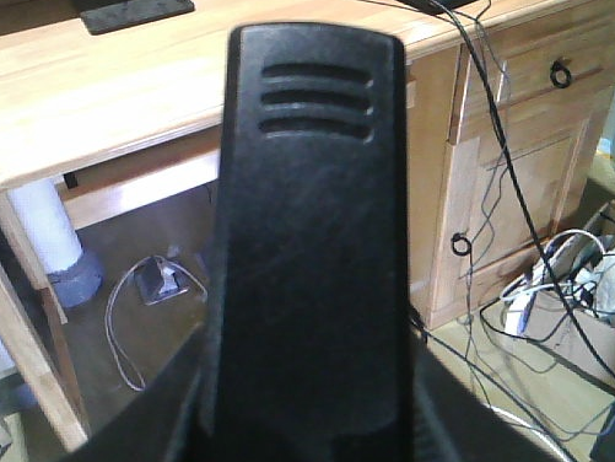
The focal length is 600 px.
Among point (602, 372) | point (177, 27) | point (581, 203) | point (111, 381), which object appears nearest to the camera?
point (177, 27)

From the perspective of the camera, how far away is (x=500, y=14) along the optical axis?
34.57 inches

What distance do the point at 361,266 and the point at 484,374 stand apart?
1.253 metres

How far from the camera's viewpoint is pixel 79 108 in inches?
28.83

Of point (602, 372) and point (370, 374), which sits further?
point (602, 372)

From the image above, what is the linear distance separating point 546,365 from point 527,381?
0.061 metres

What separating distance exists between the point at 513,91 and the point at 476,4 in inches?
6.82

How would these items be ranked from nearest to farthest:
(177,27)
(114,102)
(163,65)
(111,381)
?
(114,102) → (163,65) → (177,27) → (111,381)

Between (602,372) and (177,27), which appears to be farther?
(602,372)

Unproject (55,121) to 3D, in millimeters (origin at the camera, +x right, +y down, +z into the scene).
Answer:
(-298, -130, 712)

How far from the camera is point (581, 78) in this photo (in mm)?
1070

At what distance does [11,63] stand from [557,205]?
3.510 ft

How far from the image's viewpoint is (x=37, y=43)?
0.881 meters

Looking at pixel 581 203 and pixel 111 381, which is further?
pixel 581 203

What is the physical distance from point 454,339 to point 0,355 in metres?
0.917

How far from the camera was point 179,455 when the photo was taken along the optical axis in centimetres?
7.6

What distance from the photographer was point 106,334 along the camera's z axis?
1388 mm

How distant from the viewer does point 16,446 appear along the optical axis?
119.0 cm

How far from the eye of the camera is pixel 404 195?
0.322 ft

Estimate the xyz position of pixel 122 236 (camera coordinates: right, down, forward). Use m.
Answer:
(-0.501, 0.014, 1.632)

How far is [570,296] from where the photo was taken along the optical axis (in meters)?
1.306

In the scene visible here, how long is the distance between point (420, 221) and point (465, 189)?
5.10 inches

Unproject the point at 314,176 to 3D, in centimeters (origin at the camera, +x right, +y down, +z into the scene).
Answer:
(0.1, -0.9, 9.5)
